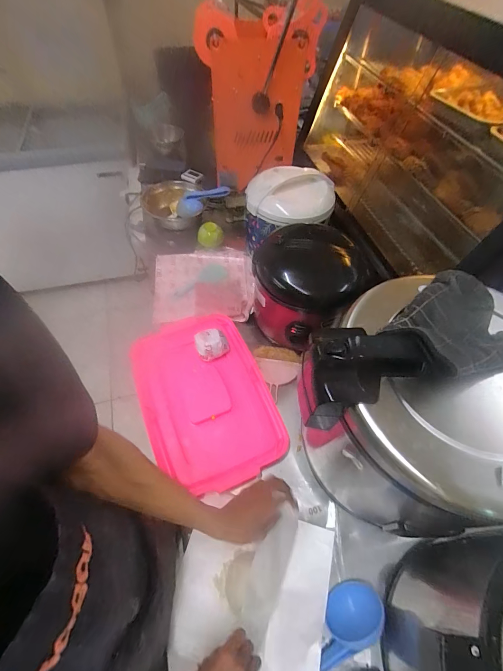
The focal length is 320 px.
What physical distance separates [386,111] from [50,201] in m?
1.49

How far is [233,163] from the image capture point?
4.018 ft

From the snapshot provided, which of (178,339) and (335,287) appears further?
(178,339)

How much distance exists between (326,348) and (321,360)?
0.74 inches

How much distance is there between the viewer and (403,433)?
0.40 meters

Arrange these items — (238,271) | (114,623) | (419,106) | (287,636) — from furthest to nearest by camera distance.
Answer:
(238,271) > (419,106) > (287,636) > (114,623)

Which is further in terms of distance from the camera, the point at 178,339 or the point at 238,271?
the point at 238,271

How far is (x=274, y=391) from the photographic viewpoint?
2.634 ft

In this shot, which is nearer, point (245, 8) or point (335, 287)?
point (335, 287)

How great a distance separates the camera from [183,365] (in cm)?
82.5

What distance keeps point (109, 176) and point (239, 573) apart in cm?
152.3

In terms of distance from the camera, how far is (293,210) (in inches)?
33.31

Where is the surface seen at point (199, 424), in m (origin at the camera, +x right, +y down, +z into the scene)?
(-0.121, 0.206, 0.745)

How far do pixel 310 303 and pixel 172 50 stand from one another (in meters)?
1.31

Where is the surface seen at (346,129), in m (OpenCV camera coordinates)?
(0.334, -0.724, 1.122)

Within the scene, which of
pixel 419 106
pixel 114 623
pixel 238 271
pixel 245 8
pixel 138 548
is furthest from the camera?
pixel 245 8

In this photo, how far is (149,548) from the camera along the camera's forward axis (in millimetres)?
449

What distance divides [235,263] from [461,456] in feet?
2.63

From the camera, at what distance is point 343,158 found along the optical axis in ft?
3.67

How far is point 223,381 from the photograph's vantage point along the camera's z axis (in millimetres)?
805

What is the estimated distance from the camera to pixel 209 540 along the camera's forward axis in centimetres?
61.5

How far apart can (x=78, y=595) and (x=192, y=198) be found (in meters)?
1.09

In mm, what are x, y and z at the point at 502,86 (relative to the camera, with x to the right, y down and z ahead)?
(611, -605, 777)
